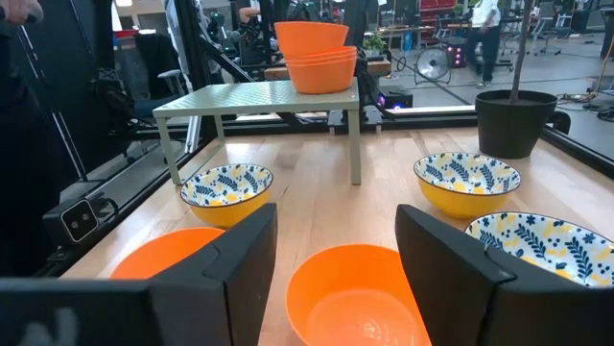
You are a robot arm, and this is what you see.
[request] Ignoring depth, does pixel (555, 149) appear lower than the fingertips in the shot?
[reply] No
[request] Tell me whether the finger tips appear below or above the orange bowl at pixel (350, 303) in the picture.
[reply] Above
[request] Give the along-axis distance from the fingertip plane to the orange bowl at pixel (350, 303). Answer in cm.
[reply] About 12 cm
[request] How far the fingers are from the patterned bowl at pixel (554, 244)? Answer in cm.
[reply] About 28 cm
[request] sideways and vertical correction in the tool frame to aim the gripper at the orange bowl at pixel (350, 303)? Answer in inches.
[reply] 1 in to the right, 6 in down
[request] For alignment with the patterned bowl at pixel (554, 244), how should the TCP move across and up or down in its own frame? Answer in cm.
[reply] 22 cm to the right, 11 cm down
